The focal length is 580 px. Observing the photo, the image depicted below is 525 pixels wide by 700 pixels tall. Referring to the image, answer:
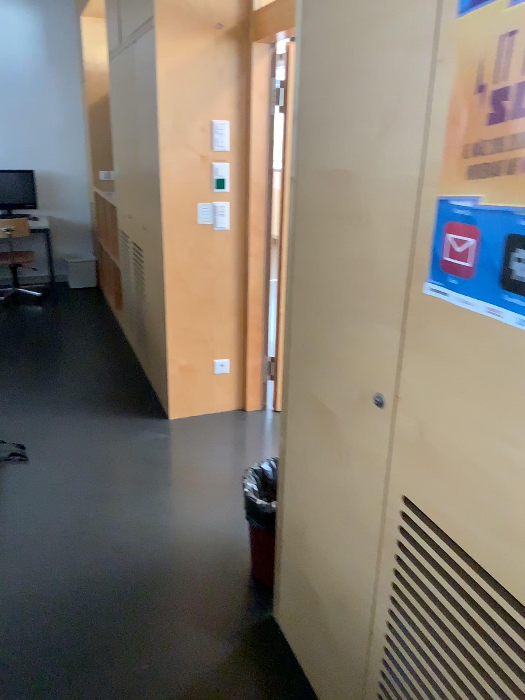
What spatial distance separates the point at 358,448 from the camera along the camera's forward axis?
1.34 m

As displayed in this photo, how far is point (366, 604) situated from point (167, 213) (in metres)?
2.24

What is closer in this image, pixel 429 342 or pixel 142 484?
pixel 429 342

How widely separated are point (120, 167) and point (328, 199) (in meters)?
3.21

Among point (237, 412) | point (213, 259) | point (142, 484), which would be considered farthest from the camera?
point (237, 412)

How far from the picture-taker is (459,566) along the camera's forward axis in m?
1.04

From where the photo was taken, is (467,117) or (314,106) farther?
(314,106)

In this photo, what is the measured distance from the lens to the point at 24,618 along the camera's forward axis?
1976 mm

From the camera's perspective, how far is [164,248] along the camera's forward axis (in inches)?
123

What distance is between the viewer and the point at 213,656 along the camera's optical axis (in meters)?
1.85

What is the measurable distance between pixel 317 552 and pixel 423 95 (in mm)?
1187

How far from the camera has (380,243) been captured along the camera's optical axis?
3.87ft

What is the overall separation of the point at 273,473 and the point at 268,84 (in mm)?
2035

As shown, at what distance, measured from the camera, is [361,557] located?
1376 millimetres

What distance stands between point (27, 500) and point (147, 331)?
4.40 ft

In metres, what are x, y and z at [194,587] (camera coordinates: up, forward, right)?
(-0.90, 2.13, -0.25)

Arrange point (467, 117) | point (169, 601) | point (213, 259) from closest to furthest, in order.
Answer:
point (467, 117) → point (169, 601) → point (213, 259)

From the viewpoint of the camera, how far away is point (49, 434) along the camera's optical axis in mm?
3182

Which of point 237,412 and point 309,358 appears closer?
point 309,358

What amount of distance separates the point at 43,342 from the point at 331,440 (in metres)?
3.61

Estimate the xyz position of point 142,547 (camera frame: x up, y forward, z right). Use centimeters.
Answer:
(-82, 233, -48)

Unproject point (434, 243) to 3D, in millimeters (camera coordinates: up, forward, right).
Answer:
(170, 1003, 299)

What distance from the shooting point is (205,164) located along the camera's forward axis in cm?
304
